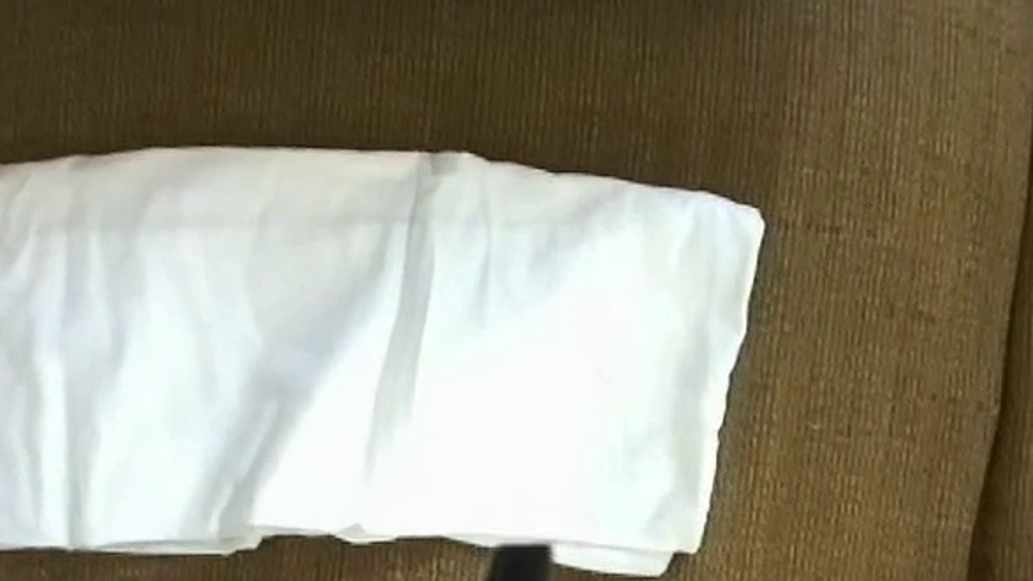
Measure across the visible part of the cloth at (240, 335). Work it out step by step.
Actual size ~ 18.2 cm
Edges: (234, 548), (246, 150)
Size in pixels = sqrt((246 - 234)**2 + (548 - 150)**2) = 398 px
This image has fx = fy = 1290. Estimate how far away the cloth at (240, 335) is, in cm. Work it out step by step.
Depth = focal length * actual size / size in pixels = 1290 * 18.2 / 398 = 59.0 cm
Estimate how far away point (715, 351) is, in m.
0.589
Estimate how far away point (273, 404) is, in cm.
58.9
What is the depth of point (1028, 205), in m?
0.635
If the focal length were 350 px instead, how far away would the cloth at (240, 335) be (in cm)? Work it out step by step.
Depth = focal length * actual size / size in pixels = 350 * 18.2 / 398 = 16.0 cm
